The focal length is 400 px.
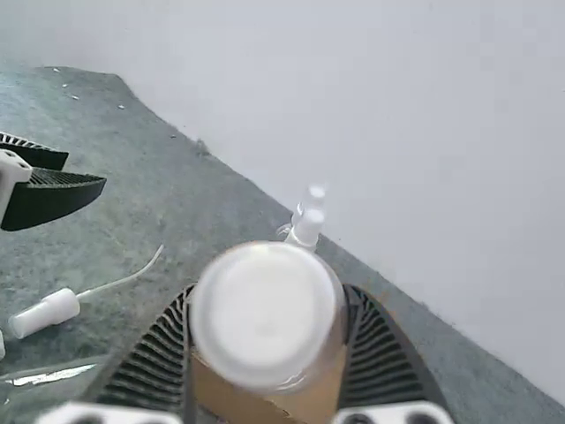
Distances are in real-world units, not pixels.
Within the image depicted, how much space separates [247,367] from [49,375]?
23.5 centimetres

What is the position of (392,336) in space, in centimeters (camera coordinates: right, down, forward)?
(2.5, 3.0, 9.8)

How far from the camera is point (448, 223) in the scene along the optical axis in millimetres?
472

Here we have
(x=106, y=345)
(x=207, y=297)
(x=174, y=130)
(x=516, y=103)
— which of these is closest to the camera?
(x=207, y=297)

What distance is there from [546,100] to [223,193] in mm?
389

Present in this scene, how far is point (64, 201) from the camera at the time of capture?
0.203m

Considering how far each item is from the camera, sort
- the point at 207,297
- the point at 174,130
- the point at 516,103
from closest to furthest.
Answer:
the point at 207,297
the point at 516,103
the point at 174,130

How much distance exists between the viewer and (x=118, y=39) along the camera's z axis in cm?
66.5

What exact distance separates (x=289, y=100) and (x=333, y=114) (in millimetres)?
68

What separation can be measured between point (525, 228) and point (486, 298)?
97mm

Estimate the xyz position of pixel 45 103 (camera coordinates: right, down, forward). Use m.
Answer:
(-0.346, -0.154, 0.563)

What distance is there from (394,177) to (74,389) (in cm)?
38.8

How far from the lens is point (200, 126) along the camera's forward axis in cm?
63.0

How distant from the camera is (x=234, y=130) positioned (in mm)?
600

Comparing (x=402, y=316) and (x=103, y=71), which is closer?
(x=402, y=316)

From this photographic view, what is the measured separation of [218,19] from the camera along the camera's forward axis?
0.565 m

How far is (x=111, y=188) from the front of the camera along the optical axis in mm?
463

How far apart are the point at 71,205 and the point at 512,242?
431 millimetres

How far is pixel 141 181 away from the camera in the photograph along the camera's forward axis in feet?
1.639

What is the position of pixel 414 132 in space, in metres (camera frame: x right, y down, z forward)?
(0.144, -0.093, 0.465)

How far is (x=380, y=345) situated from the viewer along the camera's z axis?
0.097 m

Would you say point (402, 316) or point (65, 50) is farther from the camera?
point (65, 50)

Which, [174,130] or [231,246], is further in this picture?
[174,130]
